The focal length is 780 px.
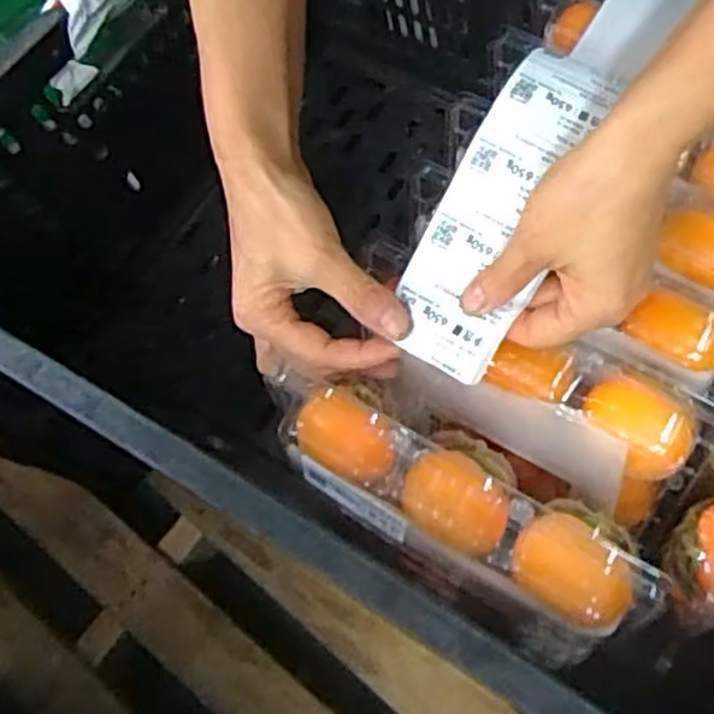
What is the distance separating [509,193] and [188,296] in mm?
373

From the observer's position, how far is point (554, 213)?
31.7 centimetres

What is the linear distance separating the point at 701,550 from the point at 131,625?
802 mm

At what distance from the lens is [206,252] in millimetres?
680

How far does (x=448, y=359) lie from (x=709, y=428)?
133 millimetres

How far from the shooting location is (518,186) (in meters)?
0.37

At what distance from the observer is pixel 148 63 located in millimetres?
546

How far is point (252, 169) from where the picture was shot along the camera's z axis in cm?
38.1

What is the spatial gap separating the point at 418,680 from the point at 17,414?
1.707 feet

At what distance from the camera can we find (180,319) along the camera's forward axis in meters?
0.68

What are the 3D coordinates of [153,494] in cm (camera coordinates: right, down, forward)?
(-23.5, 15.3, 104.0)

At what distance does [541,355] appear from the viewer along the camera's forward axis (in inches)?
15.35

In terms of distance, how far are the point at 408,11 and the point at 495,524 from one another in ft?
1.37

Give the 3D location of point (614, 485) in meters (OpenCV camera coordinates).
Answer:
(0.136, 0.063, 0.403)

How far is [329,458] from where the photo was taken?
39.7 centimetres

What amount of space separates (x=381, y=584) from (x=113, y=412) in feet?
0.47

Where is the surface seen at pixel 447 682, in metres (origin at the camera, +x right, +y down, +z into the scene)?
(0.114, 0.352, 0.943)

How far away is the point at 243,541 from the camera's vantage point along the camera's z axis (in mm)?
1016
